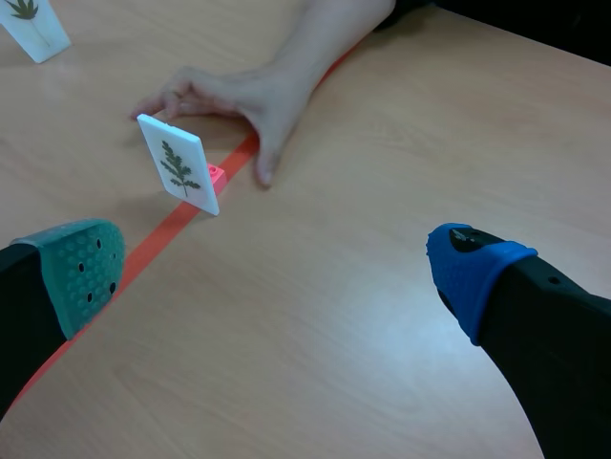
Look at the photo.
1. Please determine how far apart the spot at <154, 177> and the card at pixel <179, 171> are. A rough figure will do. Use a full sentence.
From the spot at <154, 177> to the card at pixel <179, 171> it is 72 millimeters.
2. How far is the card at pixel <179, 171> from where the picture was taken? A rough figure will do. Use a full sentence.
The camera sees the card at pixel <179, 171> at a depth of 317 millimeters.
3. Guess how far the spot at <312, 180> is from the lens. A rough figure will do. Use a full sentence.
The image puts the spot at <312, 180> at a depth of 381 millimeters.
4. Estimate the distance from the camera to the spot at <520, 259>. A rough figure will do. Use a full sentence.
Along the camera's viewing axis, the spot at <520, 259> is 82 millimeters out.
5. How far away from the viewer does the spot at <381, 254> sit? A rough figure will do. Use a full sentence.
In this image, the depth of the spot at <381, 254> is roughly 340 millimeters.
